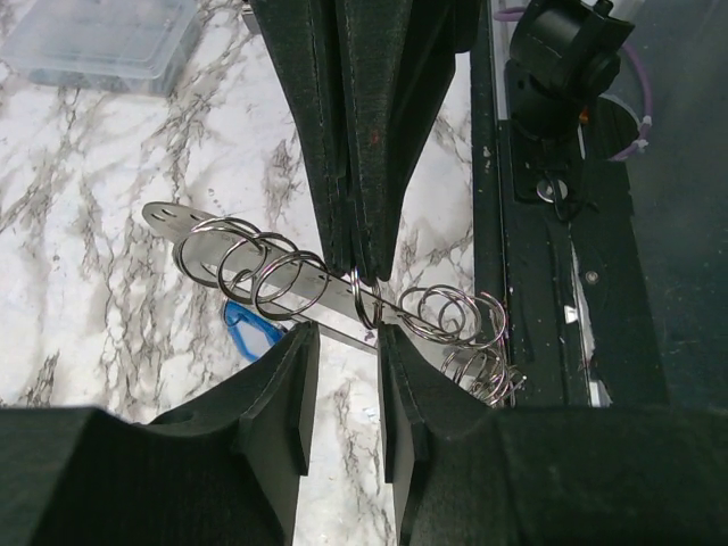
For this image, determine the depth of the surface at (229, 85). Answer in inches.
21.2

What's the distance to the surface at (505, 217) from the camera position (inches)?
17.4

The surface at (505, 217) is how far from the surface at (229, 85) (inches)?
14.3

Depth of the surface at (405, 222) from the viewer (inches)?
17.5

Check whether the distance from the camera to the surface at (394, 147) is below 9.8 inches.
yes

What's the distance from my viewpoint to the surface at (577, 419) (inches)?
1.3

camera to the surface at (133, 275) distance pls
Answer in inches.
17.0

